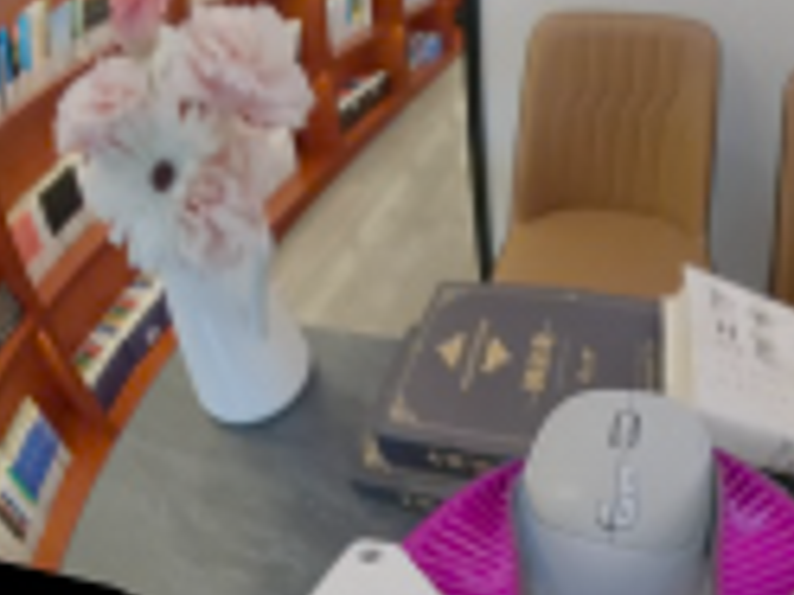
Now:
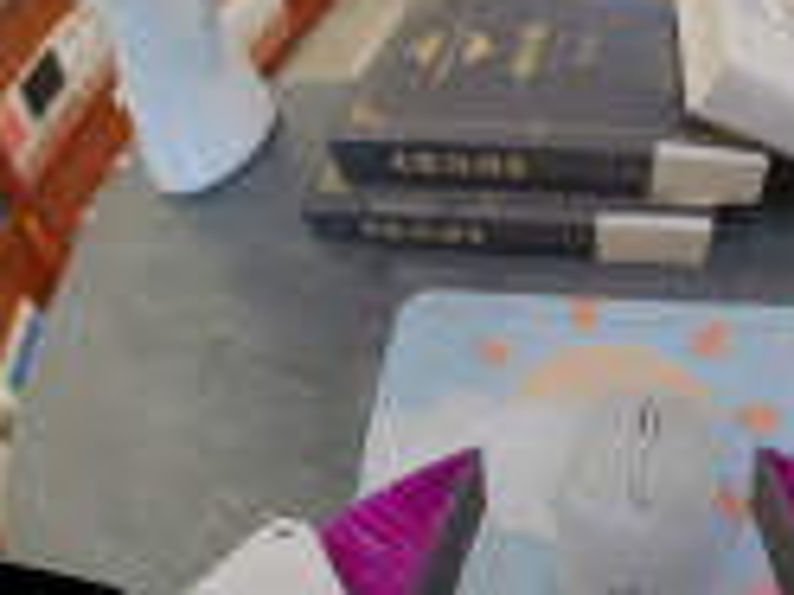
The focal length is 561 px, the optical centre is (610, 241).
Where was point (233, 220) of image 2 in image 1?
[280, 461]
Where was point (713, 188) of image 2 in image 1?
hidden
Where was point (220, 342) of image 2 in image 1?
[279, 567]
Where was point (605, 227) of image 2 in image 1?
hidden
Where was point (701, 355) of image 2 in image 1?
out of view
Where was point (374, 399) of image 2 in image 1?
out of view
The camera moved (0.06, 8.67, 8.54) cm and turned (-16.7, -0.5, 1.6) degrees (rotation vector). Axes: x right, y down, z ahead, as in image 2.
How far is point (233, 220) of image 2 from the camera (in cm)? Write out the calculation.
Same point in image 1: (280, 461)
Lens distortion: too large to triangulate
Depth by eye ≈ 32.7 cm
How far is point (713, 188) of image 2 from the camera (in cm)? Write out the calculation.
Same point in image 1: hidden, so can't triangulate
Depth by eye ≈ 29.5 cm
